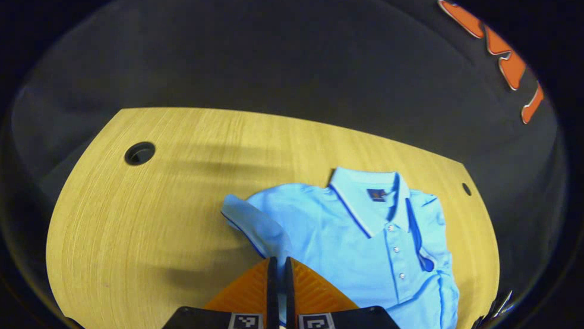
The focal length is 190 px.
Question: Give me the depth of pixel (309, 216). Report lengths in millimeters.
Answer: The depth is 238 millimeters.

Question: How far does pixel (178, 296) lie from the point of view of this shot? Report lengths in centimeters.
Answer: That's 12.3 centimeters.

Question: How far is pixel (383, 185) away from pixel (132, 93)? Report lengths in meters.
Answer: Roughly 0.534 meters.

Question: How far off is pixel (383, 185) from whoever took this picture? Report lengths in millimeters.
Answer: Estimated at 313 millimeters.

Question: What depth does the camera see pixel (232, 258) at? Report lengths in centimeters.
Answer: Close to 17.4 centimeters.

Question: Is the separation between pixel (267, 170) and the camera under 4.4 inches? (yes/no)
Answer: No.

